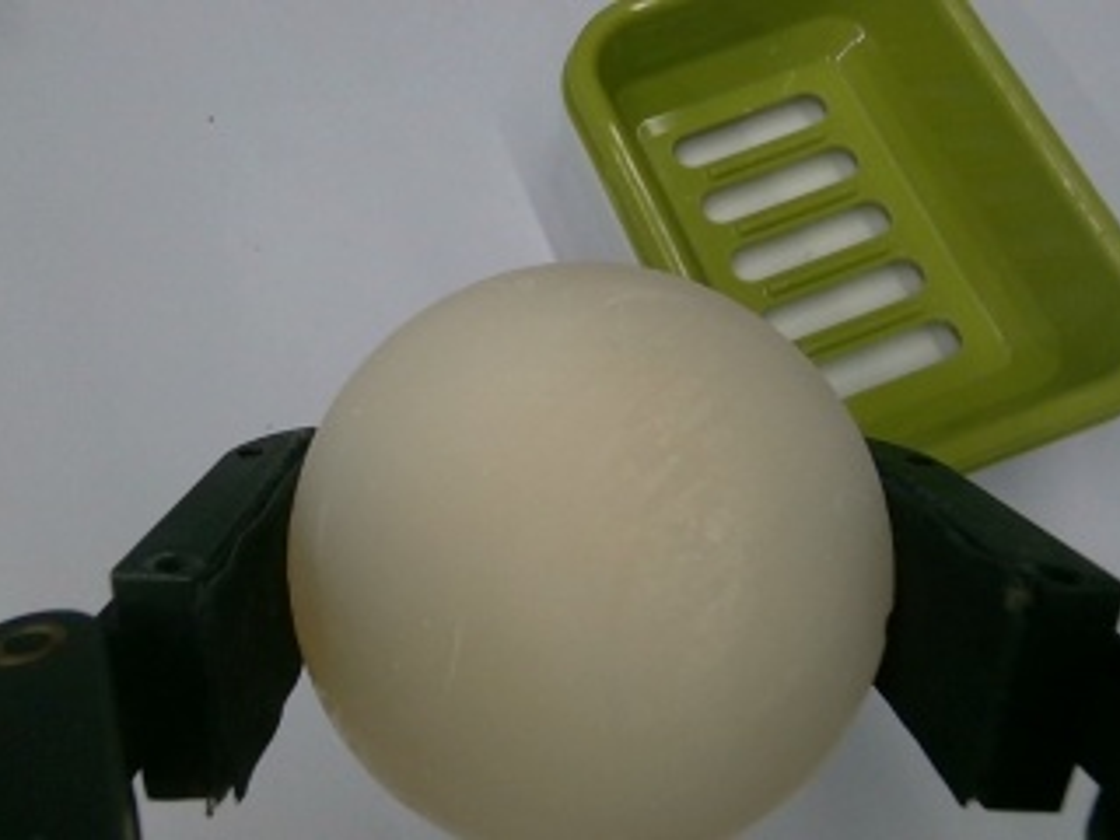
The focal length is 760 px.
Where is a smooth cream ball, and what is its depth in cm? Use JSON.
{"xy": [593, 558], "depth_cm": 6.7}
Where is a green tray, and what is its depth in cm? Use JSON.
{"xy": [834, 162], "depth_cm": 19.7}
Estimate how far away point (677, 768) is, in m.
0.066
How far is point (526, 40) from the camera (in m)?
0.223
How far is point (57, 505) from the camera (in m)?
0.196
